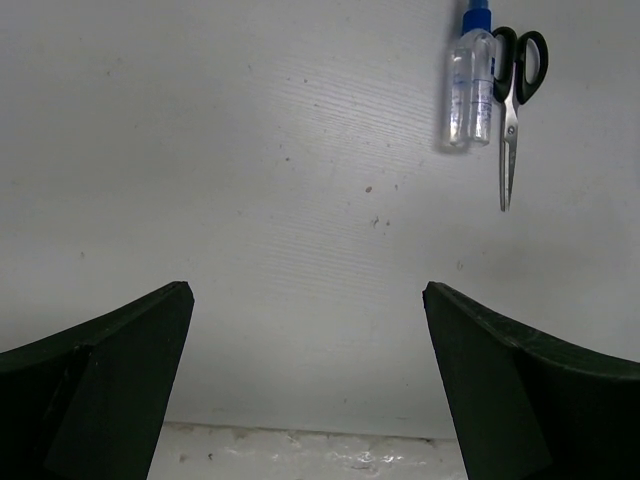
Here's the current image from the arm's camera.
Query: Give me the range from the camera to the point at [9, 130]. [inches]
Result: 10.1
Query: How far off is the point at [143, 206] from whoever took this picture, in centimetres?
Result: 28.0
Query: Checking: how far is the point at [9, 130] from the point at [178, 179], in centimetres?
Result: 11.0
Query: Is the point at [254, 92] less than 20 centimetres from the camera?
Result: No
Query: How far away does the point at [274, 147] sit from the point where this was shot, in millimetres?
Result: 300
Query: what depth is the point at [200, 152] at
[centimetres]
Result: 28.7
